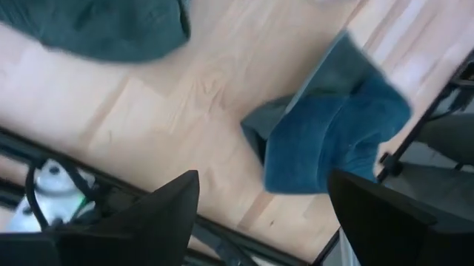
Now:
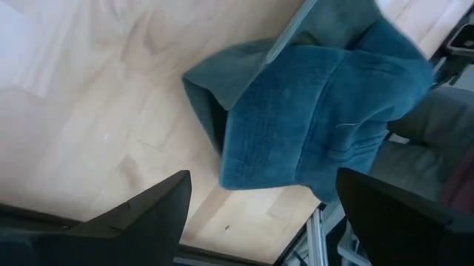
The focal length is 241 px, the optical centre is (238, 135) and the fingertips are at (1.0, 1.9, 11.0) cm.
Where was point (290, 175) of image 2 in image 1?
[314, 183]
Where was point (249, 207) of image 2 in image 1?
[287, 208]
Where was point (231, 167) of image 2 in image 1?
[269, 173]
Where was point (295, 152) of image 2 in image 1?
[313, 166]
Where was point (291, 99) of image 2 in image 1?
[307, 131]
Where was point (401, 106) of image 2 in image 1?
[385, 132]
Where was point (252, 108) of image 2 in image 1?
[281, 138]
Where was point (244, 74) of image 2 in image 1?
[272, 120]
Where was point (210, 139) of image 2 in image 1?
[257, 158]
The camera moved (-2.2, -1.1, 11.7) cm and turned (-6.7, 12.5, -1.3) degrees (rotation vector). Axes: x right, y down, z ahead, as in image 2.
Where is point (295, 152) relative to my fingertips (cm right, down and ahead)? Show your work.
Match in image 1: (313, 166)
Lens distortion: small
With the camera's turn undone = (313, 166) rotated by (6.7, -12.5, 1.3) degrees = (257, 138)
Parallax in x = 257 − 295 = -38 px
Pixels from centre = 257 − 238 = 19 px
Depth = (focal length × move right − pixels from centre × move ahead) / parallax = (241 × (-2.2) − 19 × 11.7) / (-38) = (-530.2 − 222.3) / (-38) = -752.5 / (-38) = 19.8 cm
Right of the camera = (x − centre x) × depth / focal length = (295 − 238) × 19.8 / 241 = 4.7 cm
Down from the camera = (y − centre y) × depth / focal length = (152 − 135) × 19.8 / 241 = 1.4 cm
Offset = (right, down, depth) − fingertips = (4.7, 1.4, 19.8) − (1.0, 1.9, 11.0) = (3.7, -0.5, 8.8) cm
Would the fingertips close on that exact spot? no
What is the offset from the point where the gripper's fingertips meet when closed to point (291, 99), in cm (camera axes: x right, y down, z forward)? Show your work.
Match in image 1: (307, 131)
Lens distortion: small
With the camera's turn undone = (307, 131) rotated by (6.7, -12.5, 1.3) degrees = (253, 104)
Parallax in x = 253 − 291 = -38 px
Pixels from centre = 253 − 238 = 15 px
Depth = (focal length × move right − pixels from centre × move ahead) / parallax = (241 × (-2.2) − 15 × 11.7) / (-38) = (-530.2 − 175.5) / (-38) = -705.7 / (-38) = 18.6 cm
Right of the camera = (x − centre x) × depth / focal length = (291 − 238) × 18.6 / 241 = 4.1 cm
Down from the camera = (y − centre y) × depth / focal length = (99 − 135) × 18.6 / 241 = -2.8 cm
Offset = (right, down, depth) − fingertips = (4.1, -2.8, 18.6) − (1.0, 1.9, 11.0) = (3.1, -4.7, 7.6) cm
Would the fingertips close on that exact spot? no
